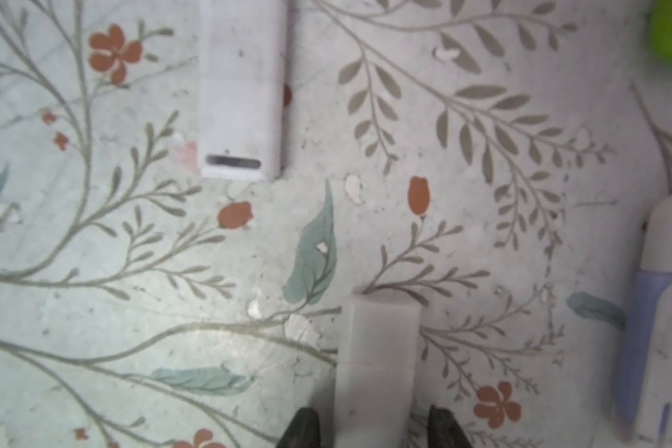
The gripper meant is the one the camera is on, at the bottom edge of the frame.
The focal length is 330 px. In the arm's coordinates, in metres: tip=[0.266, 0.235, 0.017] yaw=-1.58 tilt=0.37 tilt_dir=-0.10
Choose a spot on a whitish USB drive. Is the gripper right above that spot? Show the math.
Whitish USB drive: pixel (378, 356)
Going straight down, the gripper lands at: (375, 430)
Gap right in the picture: about 0.001 m
Gap up in the picture: about 0.021 m
Picture right, in the arm's axes = (cos(yaw), sin(yaw)) = (cos(-1.58), sin(-1.58)) = (-0.009, -1.000)
Picture up, in the arm's axes = (-sin(yaw), cos(yaw)) = (1.000, -0.009)
Move = gap right * picture right + gap up * picture up = 0.001 * (-0.009, -1.000) + 0.021 * (1.000, -0.009) = (0.021, -0.001) m
New position = tip + move = (0.266, 0.235) + (0.021, -0.001) = (0.287, 0.234) m
Length of the move = sqrt(0.021^2 + (-0.001)^2) = 0.021 m
Lined up (within 0.02 m)? 0.021 >= 0.02, so no
